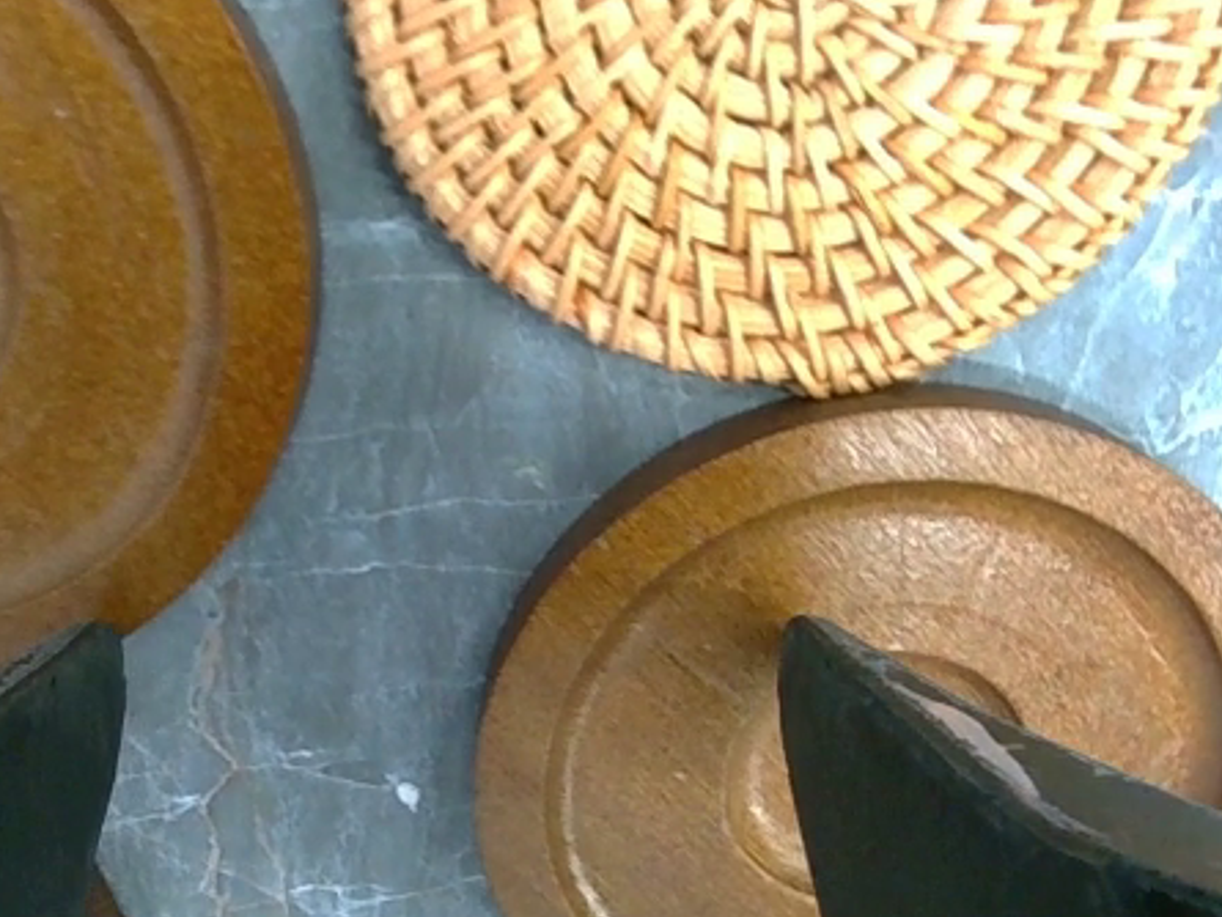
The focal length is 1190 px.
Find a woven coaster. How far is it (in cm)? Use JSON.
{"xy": [794, 97], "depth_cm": 13.0}
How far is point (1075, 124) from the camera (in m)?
0.130
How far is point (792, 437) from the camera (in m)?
0.139
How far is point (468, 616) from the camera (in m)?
0.163
